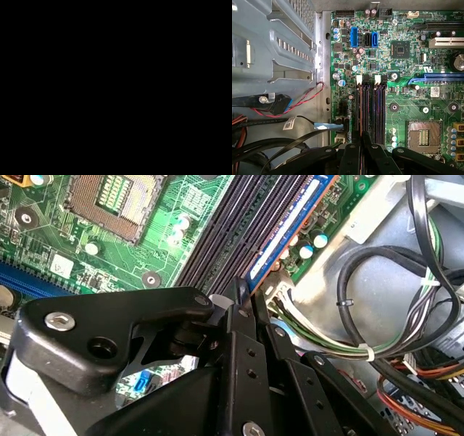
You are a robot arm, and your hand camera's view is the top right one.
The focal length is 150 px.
Input: Where along the depth axis is the bare socket @ column 425, row 135, counting from the camera? No need to be exact. Tell me briefly.
Output: Estimated at 19 centimetres.
Input: depth from camera for the spot at pixel column 426, row 102
No need to be exact. Answer in a sentence.
Output: It's roughly 19 centimetres from the lens.
Input: Could you check which is nearer to the camera, the spot at pixel column 388, row 146 or the spot at pixel column 305, row 170? Answer in a sentence.
Output: The spot at pixel column 305, row 170 is nearer.
Input: Kindly provide the distance between the spot at pixel column 426, row 102 and the bare socket @ column 425, row 135. No need to be exact. Answer in a sentence.
Output: It comes to 4 centimetres.
Input: Please tell me the depth of the spot at pixel column 289, row 156 as seen from the camera. No need to be exact. Tell me briefly.
Output: About 20 centimetres from the camera.
Input: If you stretched a string from the spot at pixel column 414, row 85 straight to the spot at pixel column 388, row 146, how long would it be? No need to be exact. Tell me briefly.
Output: About 8 centimetres apart.
